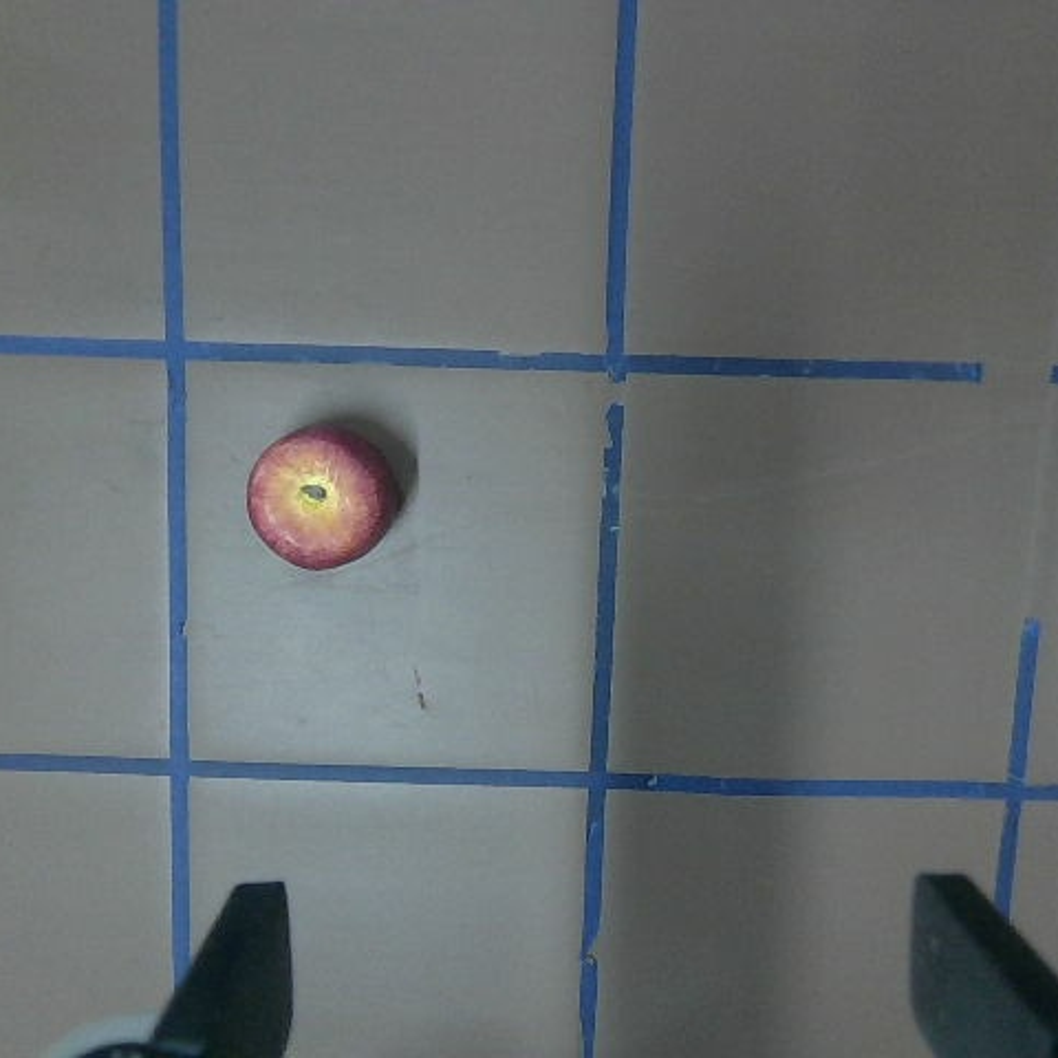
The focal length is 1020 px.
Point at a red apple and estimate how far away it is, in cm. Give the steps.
Position in the image: (320, 497)
Endpoints: (255, 530), (389, 463)
Span in the image = sqrt((389 - 255)^2 + (530 - 463)^2) = 150 px
Actual span: about 7.7 cm
Distance from the camera = focal length * actual span / span in the image = 1020 * 7.7 / 150 = 52.4 cm
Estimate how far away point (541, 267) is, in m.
0.543
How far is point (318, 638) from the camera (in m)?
0.577
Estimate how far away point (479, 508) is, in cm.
56.4
